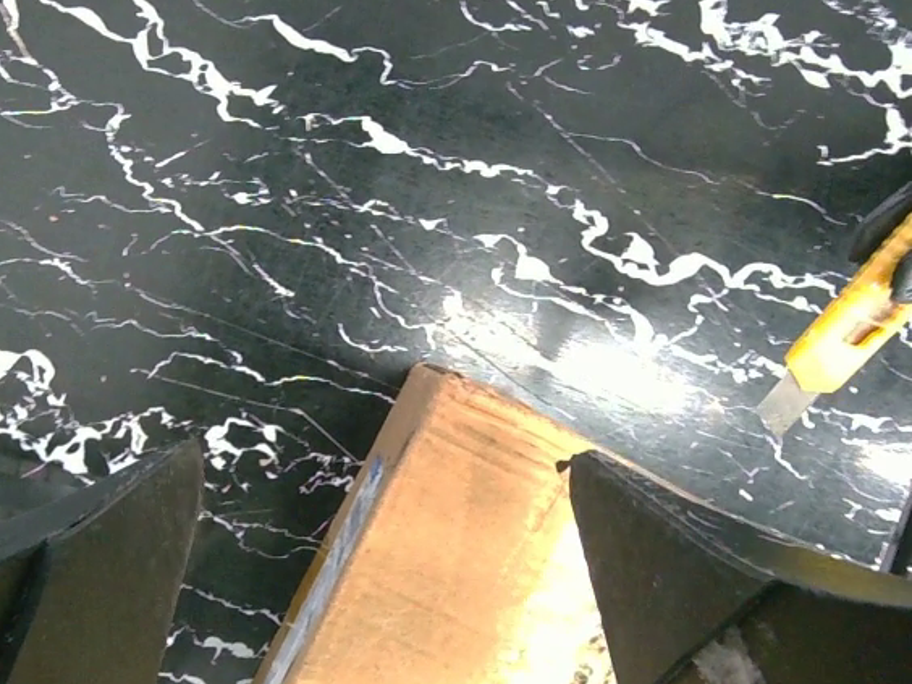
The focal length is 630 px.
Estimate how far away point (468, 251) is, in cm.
35.3
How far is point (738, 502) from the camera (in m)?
0.363
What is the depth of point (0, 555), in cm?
7.9
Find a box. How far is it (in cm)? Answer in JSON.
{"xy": [443, 613], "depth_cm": 18.0}
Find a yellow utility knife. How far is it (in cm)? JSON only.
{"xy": [870, 311], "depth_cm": 17.6}
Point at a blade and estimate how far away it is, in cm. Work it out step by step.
Pixel: (788, 400)
Edge pixels: (767, 425), (799, 387)
Apparent span = √((799 - 767)² + (425 - 387)²) = 50 px
Physical span ≈ 1.6 cm
Distance = focal length × physical span / apparent span = 630 × 1.6 / 50 = 20.2 cm
